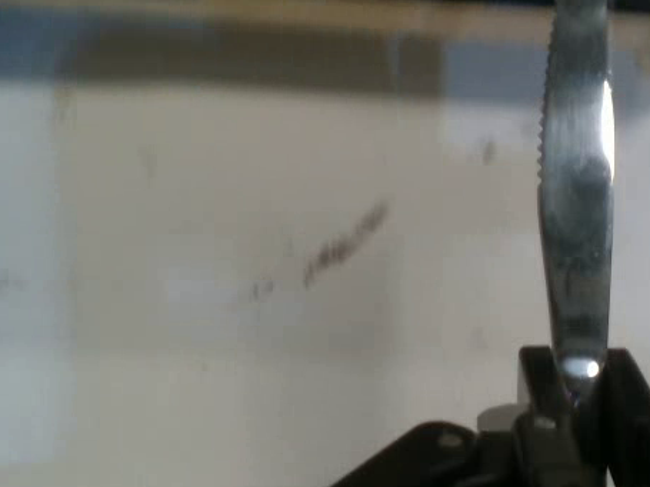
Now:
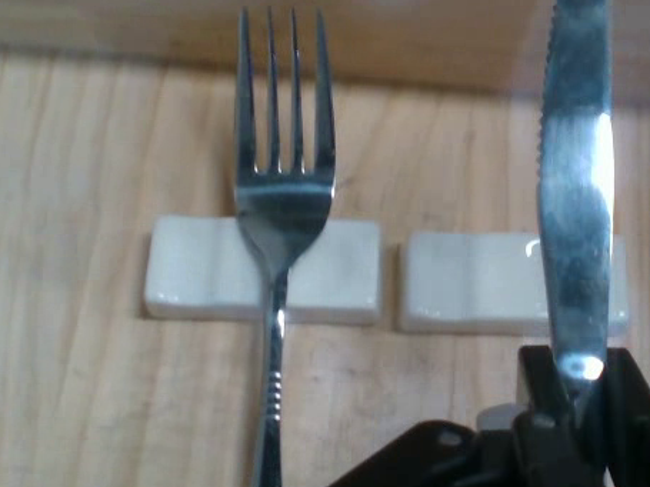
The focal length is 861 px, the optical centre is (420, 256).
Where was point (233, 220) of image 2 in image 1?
out of view
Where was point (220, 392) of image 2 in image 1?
out of view
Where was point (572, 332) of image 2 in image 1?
moved
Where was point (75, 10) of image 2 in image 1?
out of view
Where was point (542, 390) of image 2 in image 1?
on the gripper
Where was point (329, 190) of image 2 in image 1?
out of view
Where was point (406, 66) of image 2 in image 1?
out of view
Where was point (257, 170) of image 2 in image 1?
out of view
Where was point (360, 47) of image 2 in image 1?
out of view
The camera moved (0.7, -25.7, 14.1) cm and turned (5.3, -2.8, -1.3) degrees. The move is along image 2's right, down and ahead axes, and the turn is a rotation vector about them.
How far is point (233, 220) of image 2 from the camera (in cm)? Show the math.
In image 1: out of view, so can't triangulate
Estimated depth ≈ 28.1 cm
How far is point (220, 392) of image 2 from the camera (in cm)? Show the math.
In image 1: out of view, so can't triangulate
Estimated depth ≈ 27.7 cm
